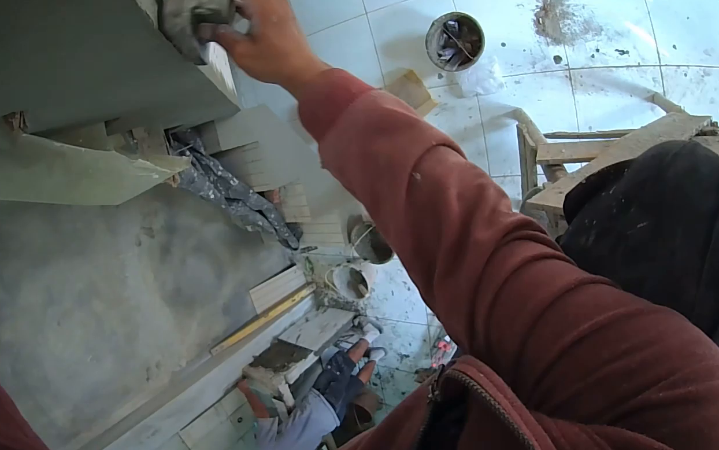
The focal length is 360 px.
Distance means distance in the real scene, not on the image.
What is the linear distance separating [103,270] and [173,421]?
105.2cm

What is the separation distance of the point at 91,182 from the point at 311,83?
506mm

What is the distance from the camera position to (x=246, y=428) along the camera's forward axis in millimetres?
2359

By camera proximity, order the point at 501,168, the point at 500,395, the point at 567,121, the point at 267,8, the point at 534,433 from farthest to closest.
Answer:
1. the point at 501,168
2. the point at 567,121
3. the point at 267,8
4. the point at 500,395
5. the point at 534,433

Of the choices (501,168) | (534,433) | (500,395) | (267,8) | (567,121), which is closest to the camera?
(534,433)

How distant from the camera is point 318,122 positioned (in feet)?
0.907

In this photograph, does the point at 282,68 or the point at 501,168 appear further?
the point at 501,168

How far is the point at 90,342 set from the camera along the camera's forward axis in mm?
1496

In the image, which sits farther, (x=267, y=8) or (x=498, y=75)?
(x=498, y=75)

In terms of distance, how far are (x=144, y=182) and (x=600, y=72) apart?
180.6 cm

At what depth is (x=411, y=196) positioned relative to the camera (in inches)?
9.94

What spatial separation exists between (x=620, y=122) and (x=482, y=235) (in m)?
1.662

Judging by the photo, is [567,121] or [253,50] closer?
[253,50]

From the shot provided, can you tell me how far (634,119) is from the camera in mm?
1257

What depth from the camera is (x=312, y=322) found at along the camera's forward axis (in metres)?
2.593

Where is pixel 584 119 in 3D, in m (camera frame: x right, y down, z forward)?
(1.090, -0.497, 1.404)

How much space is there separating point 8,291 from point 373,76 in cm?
238.6

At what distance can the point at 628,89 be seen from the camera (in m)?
1.224

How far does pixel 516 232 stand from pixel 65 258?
2092 millimetres

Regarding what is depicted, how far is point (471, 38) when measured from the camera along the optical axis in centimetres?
147.5

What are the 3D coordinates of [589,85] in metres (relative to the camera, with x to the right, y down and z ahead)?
(1.086, -0.632, 1.304)

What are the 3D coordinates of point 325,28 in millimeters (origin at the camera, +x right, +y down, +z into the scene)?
(-189, -1219, 1963)

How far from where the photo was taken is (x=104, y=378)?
1522 millimetres
